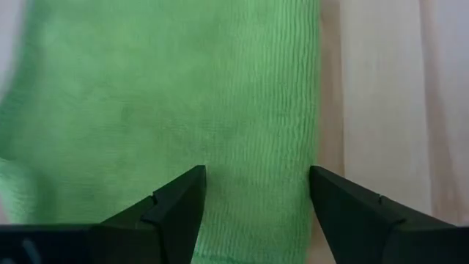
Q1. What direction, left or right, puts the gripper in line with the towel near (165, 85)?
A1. left

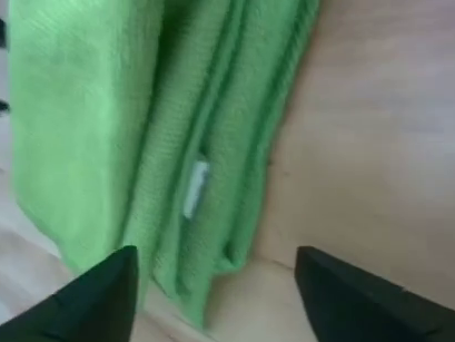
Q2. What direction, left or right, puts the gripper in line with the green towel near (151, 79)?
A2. left

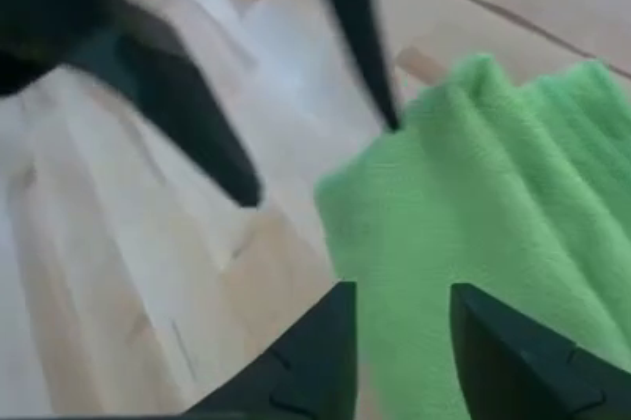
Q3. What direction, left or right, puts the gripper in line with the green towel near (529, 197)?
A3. right

